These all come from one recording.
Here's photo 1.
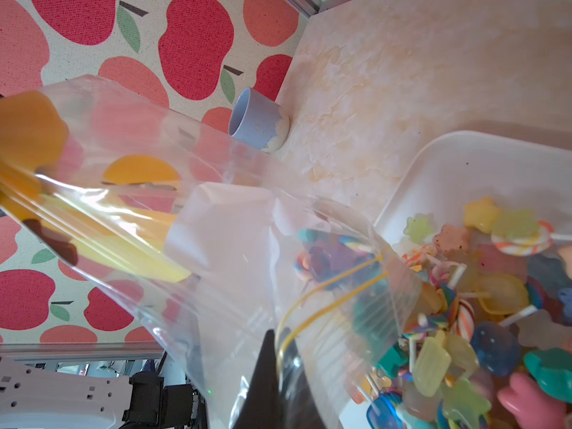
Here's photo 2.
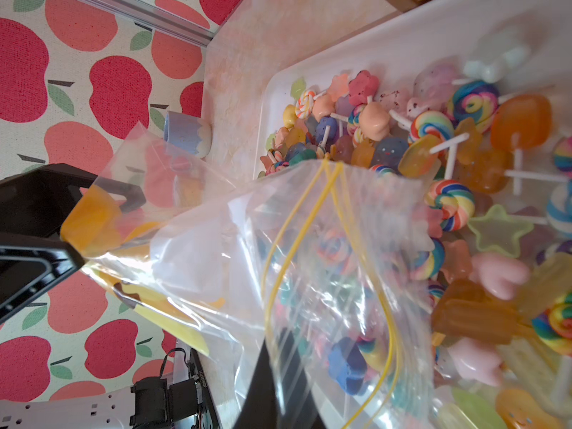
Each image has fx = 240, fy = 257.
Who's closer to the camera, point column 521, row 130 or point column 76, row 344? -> Pretty sure it's point column 521, row 130.
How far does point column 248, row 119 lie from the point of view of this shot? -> The camera is 14.9 inches from point column 248, row 119.
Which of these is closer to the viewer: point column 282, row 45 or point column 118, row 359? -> The nearer one is point column 282, row 45.
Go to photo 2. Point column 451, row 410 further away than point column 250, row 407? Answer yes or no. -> yes
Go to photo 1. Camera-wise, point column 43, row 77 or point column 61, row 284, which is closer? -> That would be point column 43, row 77.
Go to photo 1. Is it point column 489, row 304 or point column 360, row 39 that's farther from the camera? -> point column 360, row 39
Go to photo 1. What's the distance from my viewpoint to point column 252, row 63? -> It's about 21.2 inches away.
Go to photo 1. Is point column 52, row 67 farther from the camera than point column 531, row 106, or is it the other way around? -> Point column 52, row 67 is the more distant one.
